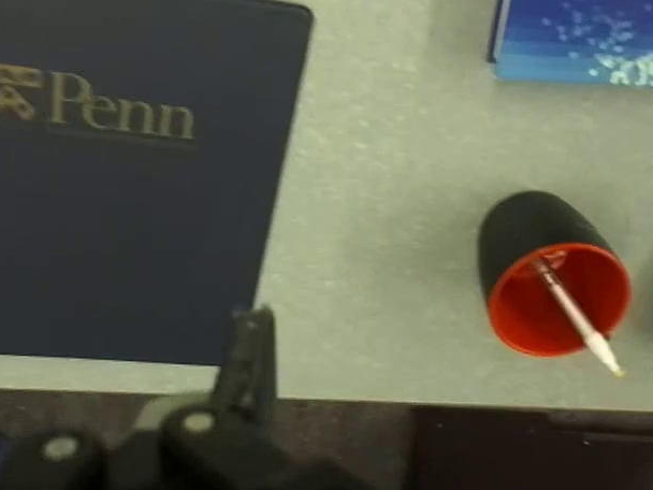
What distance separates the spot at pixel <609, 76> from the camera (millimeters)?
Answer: approx. 472 millimeters
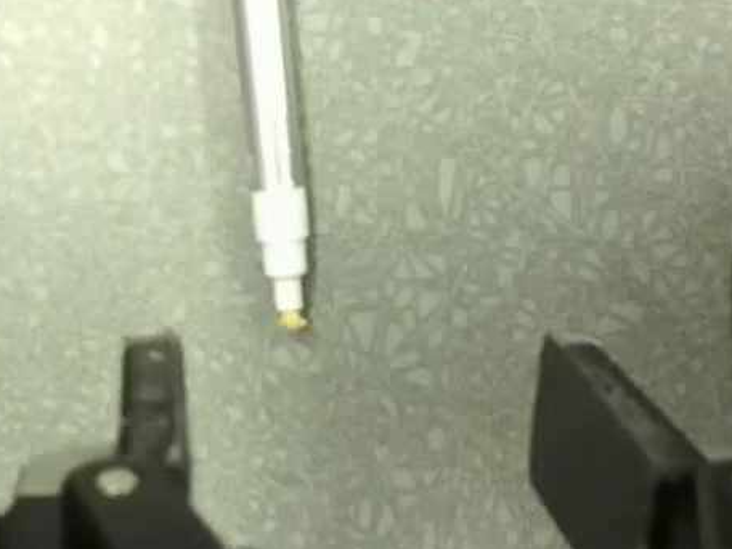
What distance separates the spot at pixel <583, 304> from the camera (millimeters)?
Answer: approx. 250 millimeters
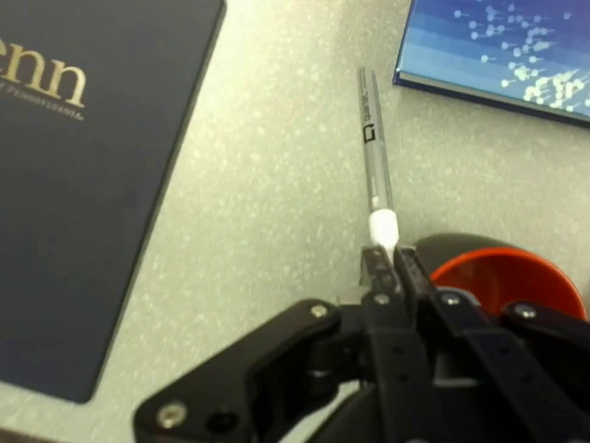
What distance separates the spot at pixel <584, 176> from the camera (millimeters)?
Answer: approx. 284 millimeters
